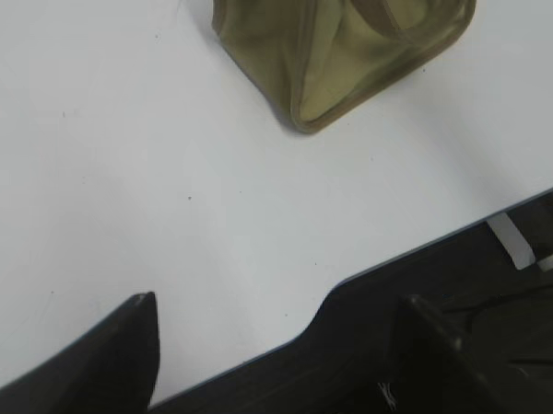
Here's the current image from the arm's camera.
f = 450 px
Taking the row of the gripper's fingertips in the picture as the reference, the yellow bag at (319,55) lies above it.
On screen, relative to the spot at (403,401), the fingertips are higher.
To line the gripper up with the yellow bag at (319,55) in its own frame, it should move 3.8 cm right and 5.5 cm up.
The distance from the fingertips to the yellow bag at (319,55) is 28.2 cm.
